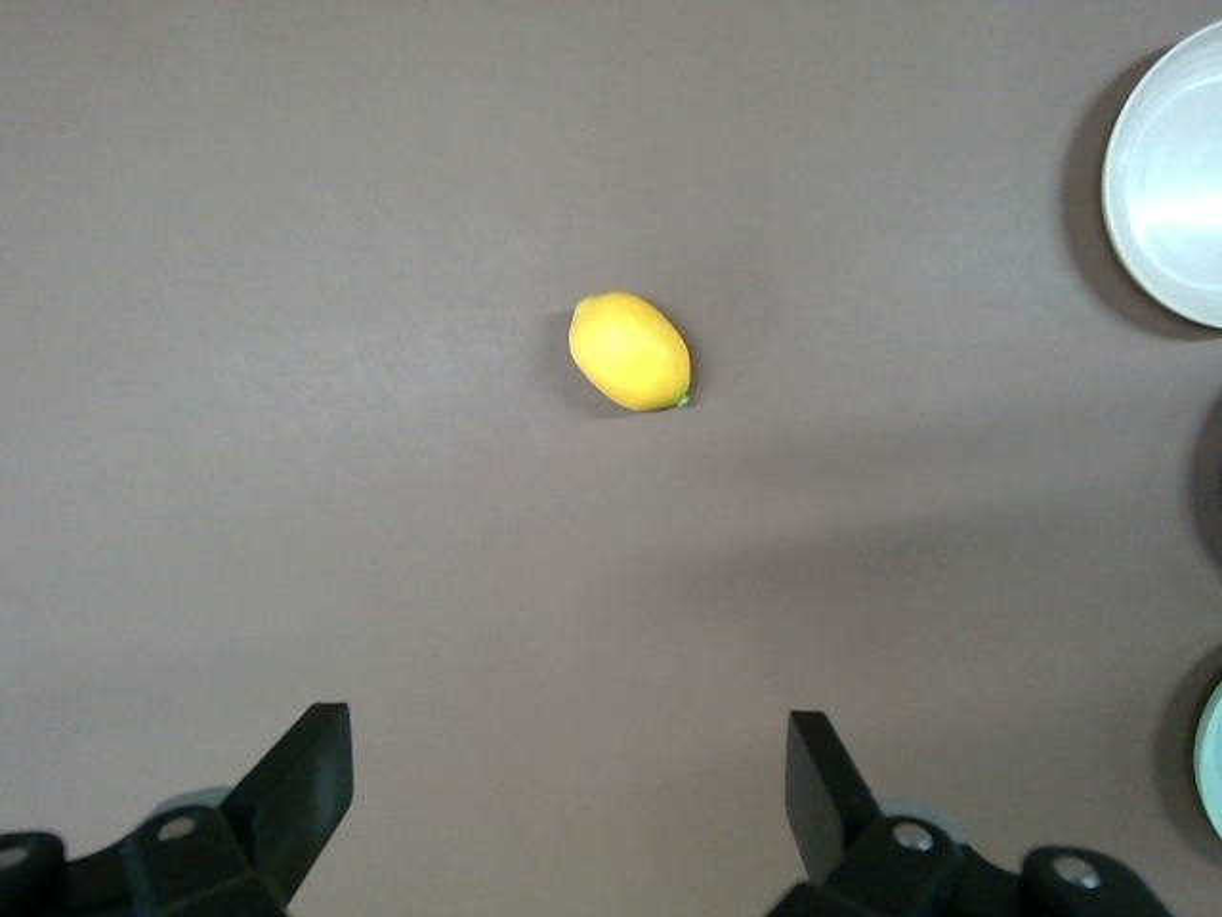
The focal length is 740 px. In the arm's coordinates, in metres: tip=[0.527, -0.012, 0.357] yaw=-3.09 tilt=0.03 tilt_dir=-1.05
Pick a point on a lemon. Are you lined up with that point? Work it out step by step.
Lemon: pixel (625, 344)
Going straight down, the gripper lands at: (609, 523)
Offset right in the picture ≈ 0.014 m
Offset up in the picture ≈ 0.118 m
Picture right, in the arm's axes = (cos(yaw), sin(yaw)) = (cos(-3.09), sin(-3.09)) = (-0.999, -0.052)
Picture up, in the arm's axes = (-sin(yaw), cos(yaw)) = (0.052, -0.999)
Move = offset right × picture right + offset up × picture up = 0.014 × (-0.999, -0.052) + 0.118 × (0.052, -0.999) = (-0.008, -0.119) m
Goal = tip + move = (0.527, -0.012) + (-0.008, -0.119) = (0.519, -0.131) m
Distance to move = √((-0.008)² + (-0.119)²) = 0.119 m
Lined up (within 0.02 m)? 0.119 ≥ 0.02, so no
